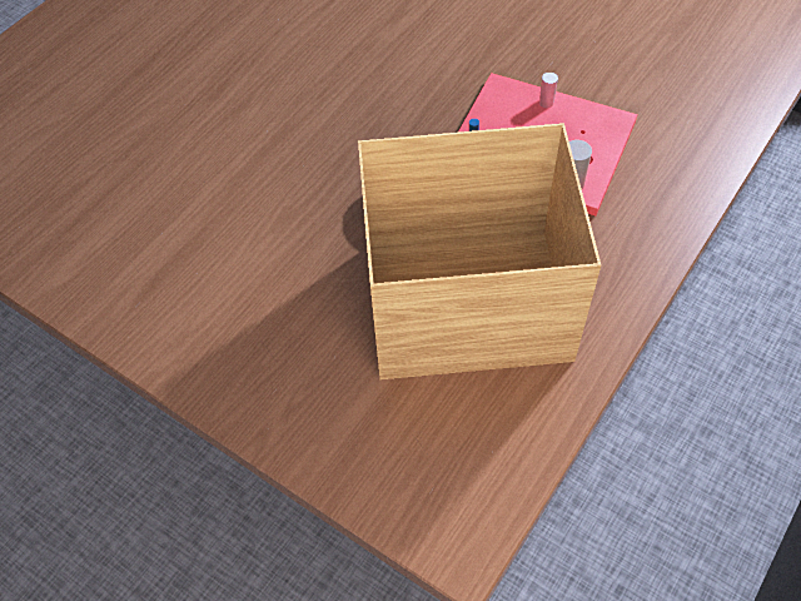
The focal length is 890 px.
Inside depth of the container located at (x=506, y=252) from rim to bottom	17.2 centimeters
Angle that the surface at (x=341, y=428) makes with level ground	0 deg
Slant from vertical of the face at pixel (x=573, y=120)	90 deg
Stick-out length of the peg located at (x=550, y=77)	4.2 centimeters
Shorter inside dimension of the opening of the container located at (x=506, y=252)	17.0 centimeters
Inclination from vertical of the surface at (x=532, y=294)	0 deg
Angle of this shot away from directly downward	33 deg
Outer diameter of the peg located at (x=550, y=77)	1.9 centimeters
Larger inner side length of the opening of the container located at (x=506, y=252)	20.1 centimeters
